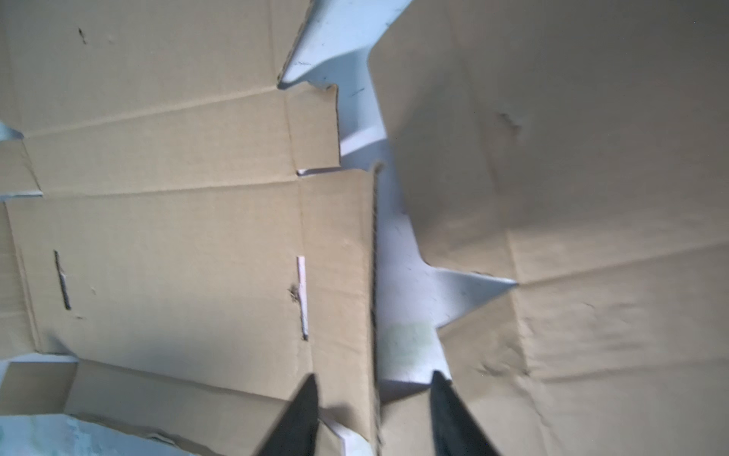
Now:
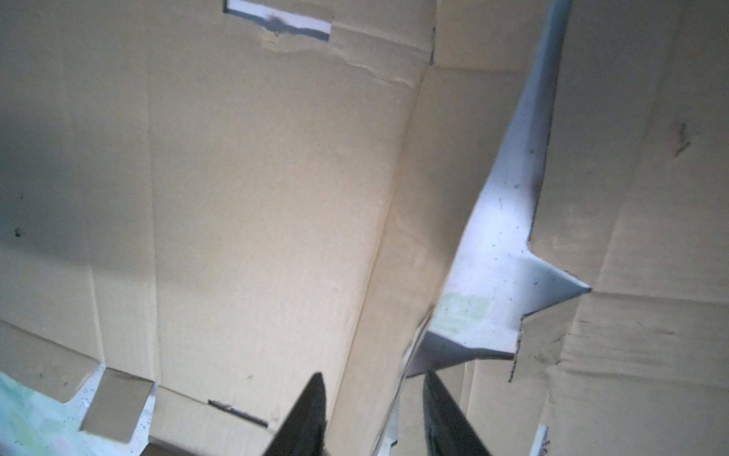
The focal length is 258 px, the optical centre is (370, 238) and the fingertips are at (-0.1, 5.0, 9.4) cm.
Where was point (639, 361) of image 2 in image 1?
[616, 348]
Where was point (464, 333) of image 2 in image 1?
[421, 363]
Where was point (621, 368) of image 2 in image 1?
[602, 362]
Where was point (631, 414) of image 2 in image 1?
[649, 418]
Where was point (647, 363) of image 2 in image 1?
[627, 348]
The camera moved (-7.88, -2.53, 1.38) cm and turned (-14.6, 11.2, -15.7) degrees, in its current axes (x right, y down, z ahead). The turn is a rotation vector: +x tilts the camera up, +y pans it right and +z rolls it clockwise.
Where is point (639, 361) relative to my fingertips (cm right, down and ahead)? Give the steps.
In image 1: (616, 348)
Lens distortion: small
Corrected for the turn = (616, 348) rotated by (14.6, -11.2, 15.7) degrees = (497, 311)
Parallax in x = 497 - 639 = -142 px
Pixels from centre = 497 - 370 = 127 px
Depth = (focal length * move right - pixels from centre * move ahead) / parallax = (258 * (-7.88) - 127 * 1.38) / (-142) = (-2033.04 - 175.26) / (-142) = -2208.3 / (-142) = 15.6 cm
Right of the camera: about 16.4 cm
Down from the camera: about 6.9 cm
Offset = (right, down, depth) - fingertips = (16.4, 6.9, 15.6) - (-0.1, 5.0, 9.4) = (16.5, 1.9, 6.2) cm
Is that point where the fingertips would close? no
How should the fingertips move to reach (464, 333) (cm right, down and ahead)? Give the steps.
In image 1: (421, 363)
Lens distortion: small
Corrected for the turn = (421, 363) rotated by (14.6, -11.2, 15.7) degrees = (344, 291)
Parallax in x = 344 - 464 = -120 px
Pixels from centre = 344 - 370 = -26 px
Depth = (focal length * move right - pixels from centre * move ahead) / parallax = (258 * (-7.88) - (-26) * 1.38) / (-120) = (-2033.04 - (-35.88)) / (-120) = -1997.16 / (-120) = 16.6 cm
Right of the camera: about 6.0 cm
Down from the camera: about 5.7 cm
Offset = (right, down, depth) - fingertips = (6.0, 5.7, 16.6) - (-0.1, 5.0, 9.4) = (6.1, 0.7, 7.2) cm
Is that point where the fingertips would close? no
